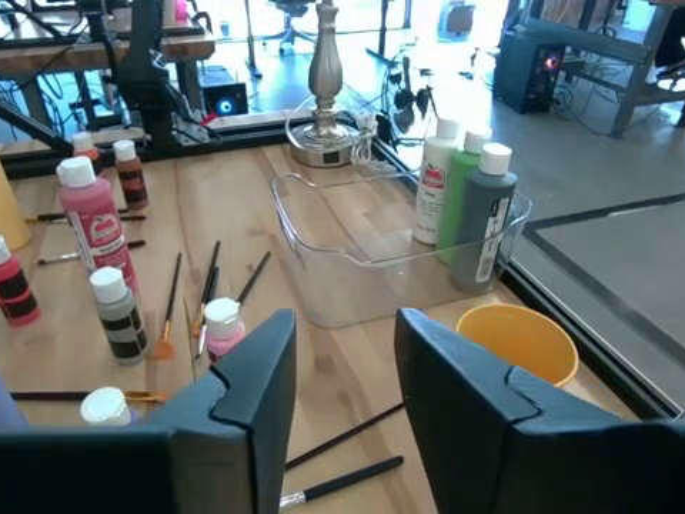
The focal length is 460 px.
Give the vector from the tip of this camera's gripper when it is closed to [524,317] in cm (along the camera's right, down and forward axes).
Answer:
(13.4, 2.8, 25.0)

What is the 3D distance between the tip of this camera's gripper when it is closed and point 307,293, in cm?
39.8

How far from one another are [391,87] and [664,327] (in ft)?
5.994

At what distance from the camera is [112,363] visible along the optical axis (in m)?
0.436

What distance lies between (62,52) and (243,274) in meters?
1.466

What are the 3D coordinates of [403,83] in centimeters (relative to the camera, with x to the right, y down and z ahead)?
(34.4, -99.9, 269.0)

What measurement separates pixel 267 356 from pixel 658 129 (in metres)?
3.962

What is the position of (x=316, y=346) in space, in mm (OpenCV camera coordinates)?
(-27, 89, 465)

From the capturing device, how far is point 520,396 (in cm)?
6.7

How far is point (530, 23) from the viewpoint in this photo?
3558 mm

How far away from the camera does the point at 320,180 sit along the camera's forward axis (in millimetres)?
759

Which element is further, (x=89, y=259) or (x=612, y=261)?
(x=612, y=261)

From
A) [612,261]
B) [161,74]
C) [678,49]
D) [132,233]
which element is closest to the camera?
[132,233]

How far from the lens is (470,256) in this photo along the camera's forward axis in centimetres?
49.9

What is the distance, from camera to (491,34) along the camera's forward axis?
478.1cm

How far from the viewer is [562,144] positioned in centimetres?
303.8

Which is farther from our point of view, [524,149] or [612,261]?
[524,149]

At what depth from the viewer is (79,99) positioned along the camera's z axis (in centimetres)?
250.5

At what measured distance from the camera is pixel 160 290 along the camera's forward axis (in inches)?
20.75

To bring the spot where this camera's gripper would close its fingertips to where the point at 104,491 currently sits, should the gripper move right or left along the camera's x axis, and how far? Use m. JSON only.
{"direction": "left", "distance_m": 0.022}

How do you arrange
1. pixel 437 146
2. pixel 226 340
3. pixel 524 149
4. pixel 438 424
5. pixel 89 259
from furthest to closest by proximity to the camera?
pixel 524 149 → pixel 437 146 → pixel 89 259 → pixel 226 340 → pixel 438 424

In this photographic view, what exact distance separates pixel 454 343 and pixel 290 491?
1.017 feet

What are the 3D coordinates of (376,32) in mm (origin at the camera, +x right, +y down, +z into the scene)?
(332, -2276, 4701)

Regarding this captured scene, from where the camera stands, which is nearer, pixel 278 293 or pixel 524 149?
pixel 278 293

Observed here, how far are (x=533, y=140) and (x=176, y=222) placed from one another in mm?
2947

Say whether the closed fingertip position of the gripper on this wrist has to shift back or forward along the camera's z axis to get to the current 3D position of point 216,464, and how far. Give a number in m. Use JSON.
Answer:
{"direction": "back", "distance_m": 0.066}

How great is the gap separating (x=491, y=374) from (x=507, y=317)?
0.309 m
